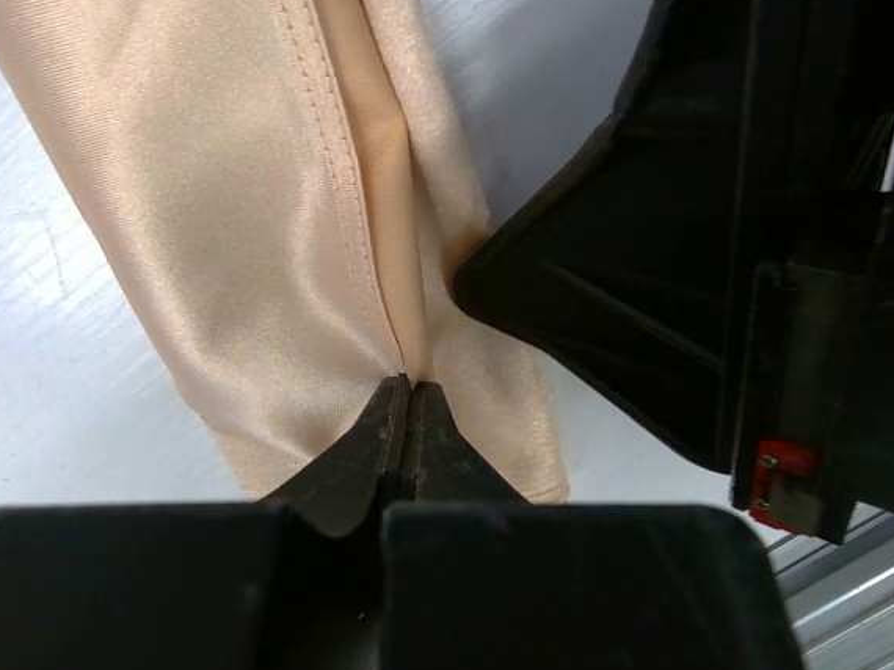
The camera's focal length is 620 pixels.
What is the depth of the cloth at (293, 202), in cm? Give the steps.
Physical span: about 9.0 cm
Opposite edges: (109, 263), (463, 147)
Span in pixels = sqrt((463 - 109)^2 + (263 - 147)^2) = 373 px
Distance = focal length * physical span / span in pixels = 620 * 9.0 / 373 = 15.0 cm
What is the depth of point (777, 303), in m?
0.08
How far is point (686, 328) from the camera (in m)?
0.11
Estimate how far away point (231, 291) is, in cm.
15.1
